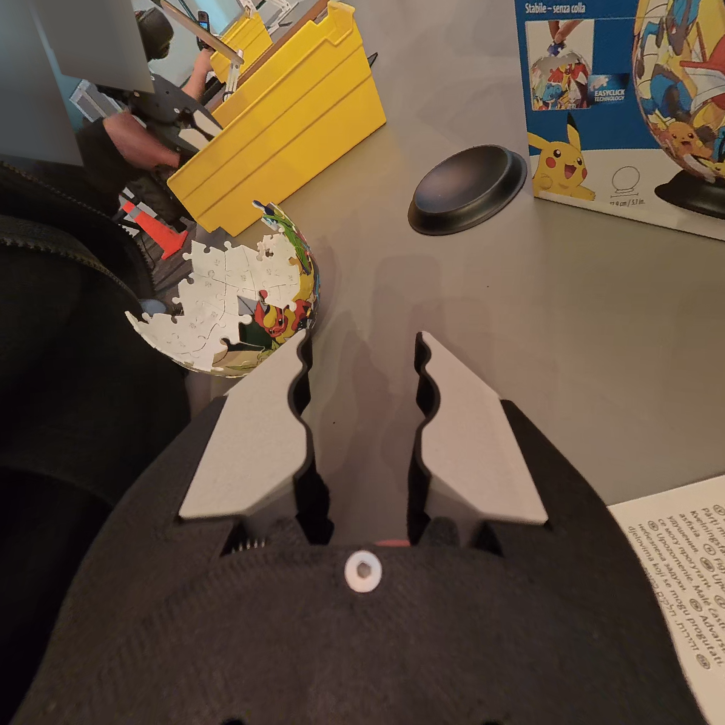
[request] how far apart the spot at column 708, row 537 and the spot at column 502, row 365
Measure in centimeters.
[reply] about 9.1 centimeters
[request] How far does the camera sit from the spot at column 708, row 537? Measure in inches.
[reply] about 3.9 inches
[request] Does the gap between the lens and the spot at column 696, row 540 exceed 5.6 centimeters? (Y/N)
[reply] Y
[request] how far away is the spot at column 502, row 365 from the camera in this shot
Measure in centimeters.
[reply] about 16.1 centimeters
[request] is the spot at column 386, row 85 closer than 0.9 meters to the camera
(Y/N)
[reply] Y
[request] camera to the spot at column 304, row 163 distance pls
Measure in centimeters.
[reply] about 40.3 centimeters
